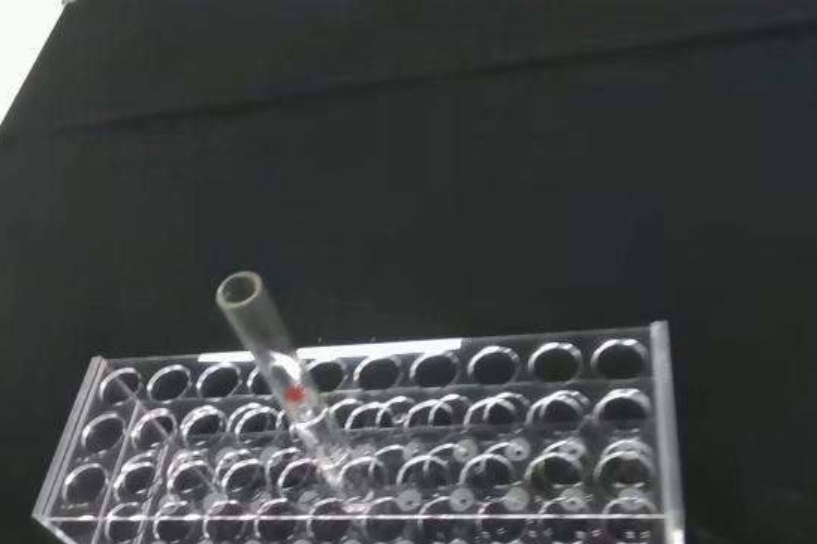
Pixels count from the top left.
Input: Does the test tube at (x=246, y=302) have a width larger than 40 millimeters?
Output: no
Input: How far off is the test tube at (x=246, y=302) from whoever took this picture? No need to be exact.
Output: around 295 millimeters
